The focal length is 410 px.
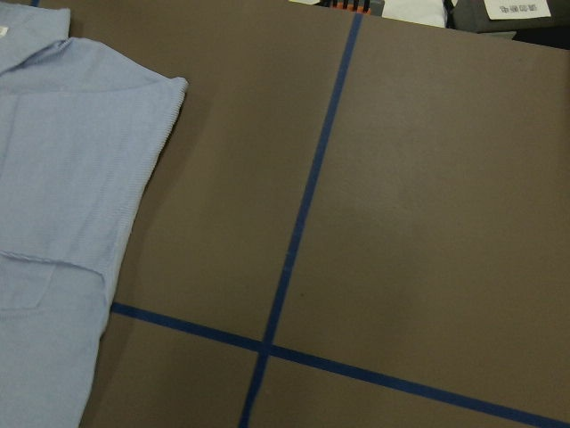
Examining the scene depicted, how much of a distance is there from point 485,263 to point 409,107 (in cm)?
18.5

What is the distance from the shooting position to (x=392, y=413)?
36.9 cm

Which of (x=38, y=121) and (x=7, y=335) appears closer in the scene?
(x=7, y=335)

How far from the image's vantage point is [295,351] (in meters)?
0.387

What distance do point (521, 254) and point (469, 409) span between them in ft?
0.511

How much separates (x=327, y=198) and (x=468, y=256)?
0.493 feet

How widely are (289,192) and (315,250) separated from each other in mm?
67

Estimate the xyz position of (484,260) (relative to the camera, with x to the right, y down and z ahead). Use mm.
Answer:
(195, 47, 405)

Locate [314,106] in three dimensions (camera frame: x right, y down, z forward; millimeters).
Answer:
(32, -119, 462)

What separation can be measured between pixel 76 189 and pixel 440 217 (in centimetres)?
38.3

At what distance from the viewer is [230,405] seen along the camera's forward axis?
1.232 ft

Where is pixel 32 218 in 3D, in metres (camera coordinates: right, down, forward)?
(-0.264, 0.006, 0.429)

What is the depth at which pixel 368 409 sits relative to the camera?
37.0cm

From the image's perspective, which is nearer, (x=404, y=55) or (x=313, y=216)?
(x=313, y=216)

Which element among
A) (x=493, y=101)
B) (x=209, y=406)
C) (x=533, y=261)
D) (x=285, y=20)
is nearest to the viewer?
(x=209, y=406)

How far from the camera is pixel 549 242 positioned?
16.06 inches

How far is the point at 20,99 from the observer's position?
1.559 feet

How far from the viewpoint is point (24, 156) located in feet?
1.484

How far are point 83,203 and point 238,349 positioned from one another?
223mm

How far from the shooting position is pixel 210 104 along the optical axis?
46.8cm

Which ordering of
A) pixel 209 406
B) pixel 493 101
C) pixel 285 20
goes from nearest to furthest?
pixel 209 406 < pixel 493 101 < pixel 285 20

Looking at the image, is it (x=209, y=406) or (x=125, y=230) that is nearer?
(x=209, y=406)

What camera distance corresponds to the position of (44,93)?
0.477 m
